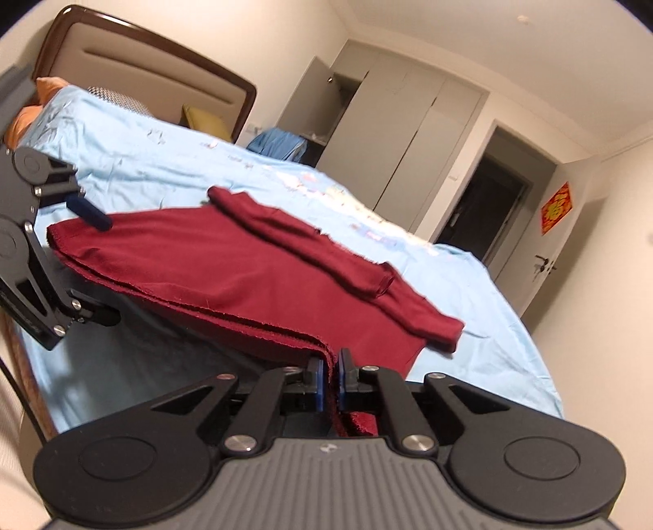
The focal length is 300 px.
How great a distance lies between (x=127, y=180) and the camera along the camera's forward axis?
38.8 centimetres

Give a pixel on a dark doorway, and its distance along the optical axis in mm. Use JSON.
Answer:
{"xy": [489, 203], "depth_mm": 4009}

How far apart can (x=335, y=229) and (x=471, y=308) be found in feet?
1.372

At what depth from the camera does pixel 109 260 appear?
186 millimetres

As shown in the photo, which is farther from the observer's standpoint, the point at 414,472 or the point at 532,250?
the point at 532,250

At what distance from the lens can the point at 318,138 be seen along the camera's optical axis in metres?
3.362

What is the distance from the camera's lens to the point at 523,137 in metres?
2.420

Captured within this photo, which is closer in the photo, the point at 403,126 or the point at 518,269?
the point at 518,269

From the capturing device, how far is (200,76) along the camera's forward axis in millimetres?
1594

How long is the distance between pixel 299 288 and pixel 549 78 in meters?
3.182

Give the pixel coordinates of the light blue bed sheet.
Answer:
(482, 309)

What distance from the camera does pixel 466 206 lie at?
4073 millimetres

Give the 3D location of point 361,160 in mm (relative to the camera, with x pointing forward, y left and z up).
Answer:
(3037, -316, 1314)

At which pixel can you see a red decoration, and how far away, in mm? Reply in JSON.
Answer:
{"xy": [555, 208], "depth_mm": 2083}

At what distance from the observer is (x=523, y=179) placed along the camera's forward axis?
341.6 centimetres

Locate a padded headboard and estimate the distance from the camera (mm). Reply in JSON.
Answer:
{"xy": [143, 69], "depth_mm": 1185}

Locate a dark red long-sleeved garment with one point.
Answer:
(212, 265)

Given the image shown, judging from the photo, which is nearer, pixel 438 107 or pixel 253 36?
pixel 253 36

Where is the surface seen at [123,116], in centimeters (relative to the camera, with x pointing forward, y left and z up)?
(63.8, 61.8, 49.7)

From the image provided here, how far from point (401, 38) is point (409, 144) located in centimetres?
144.6

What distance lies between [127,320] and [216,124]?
209.5cm

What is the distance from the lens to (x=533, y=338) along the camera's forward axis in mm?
2164
